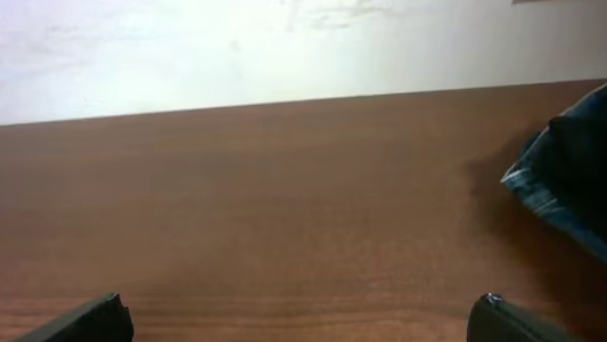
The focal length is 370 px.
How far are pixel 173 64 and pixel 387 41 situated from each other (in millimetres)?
336

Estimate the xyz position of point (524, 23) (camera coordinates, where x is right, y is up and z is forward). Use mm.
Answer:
(332, 221, 560)

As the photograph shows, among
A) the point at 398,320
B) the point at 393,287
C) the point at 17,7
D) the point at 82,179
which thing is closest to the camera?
the point at 398,320

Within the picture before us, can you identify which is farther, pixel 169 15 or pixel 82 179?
pixel 169 15

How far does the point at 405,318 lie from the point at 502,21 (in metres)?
0.49

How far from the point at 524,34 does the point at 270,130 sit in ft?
1.36

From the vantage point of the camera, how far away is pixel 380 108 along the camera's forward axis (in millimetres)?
570

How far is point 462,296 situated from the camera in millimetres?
283

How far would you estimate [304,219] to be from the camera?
370 millimetres

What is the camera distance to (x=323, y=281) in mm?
304

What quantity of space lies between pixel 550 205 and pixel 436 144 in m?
0.17

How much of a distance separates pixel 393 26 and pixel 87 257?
501 mm

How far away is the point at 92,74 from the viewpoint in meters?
0.59

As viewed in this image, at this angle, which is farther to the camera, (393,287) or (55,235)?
(55,235)

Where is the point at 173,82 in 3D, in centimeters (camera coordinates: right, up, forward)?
(-21.0, 14.3, 59.7)

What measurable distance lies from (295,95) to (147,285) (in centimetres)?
39.4

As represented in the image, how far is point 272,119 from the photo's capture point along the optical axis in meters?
0.57

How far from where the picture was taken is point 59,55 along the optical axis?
22.41 inches

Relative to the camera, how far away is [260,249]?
13.41 inches

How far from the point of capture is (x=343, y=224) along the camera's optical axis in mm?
361

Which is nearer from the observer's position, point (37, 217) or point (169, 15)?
point (37, 217)

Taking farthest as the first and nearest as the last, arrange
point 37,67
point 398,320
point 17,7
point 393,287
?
point 37,67 → point 17,7 → point 393,287 → point 398,320

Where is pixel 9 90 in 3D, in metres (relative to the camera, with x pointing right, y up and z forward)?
(-0.484, 0.132, 0.598)
